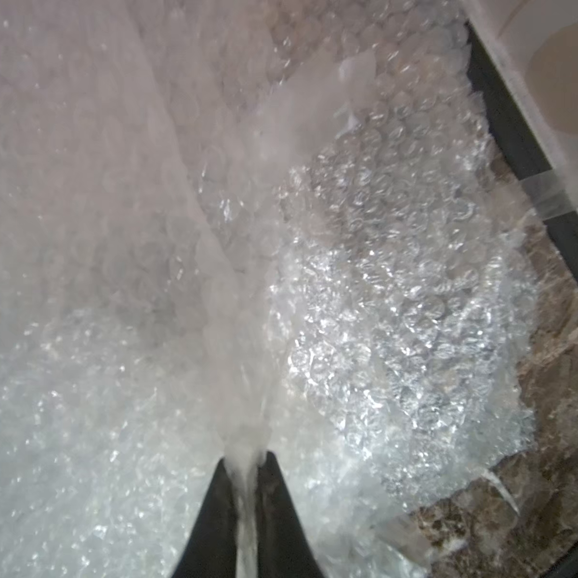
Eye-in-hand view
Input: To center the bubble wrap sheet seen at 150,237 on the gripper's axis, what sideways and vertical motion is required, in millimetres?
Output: You'd move 39 millimetres to the left and 47 millimetres up.
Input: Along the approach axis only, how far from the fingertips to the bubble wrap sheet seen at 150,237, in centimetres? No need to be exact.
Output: Roughly 6 centimetres ahead of the tips.
